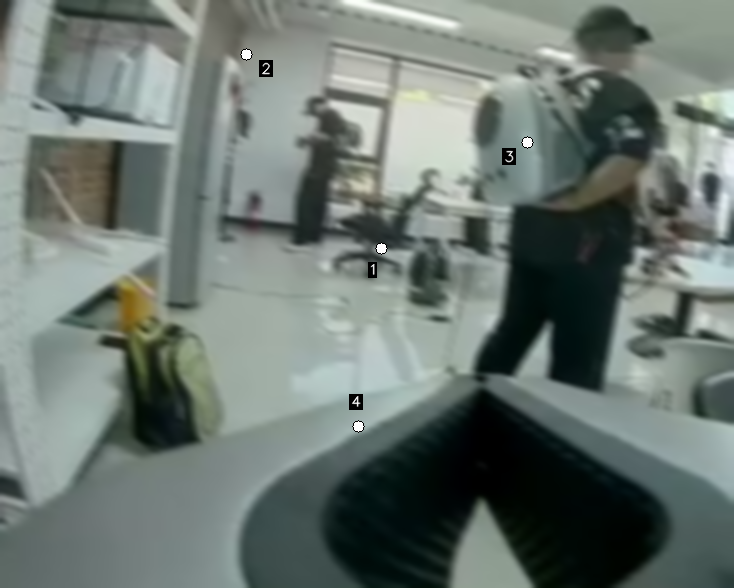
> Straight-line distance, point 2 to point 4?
roughly 210.5 inches
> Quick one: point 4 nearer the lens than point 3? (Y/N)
Y
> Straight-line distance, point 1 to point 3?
My estimate is 132.2 inches.
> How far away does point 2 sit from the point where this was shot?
I'd say 175.5 inches.
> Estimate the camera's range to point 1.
171.0 inches from the camera.
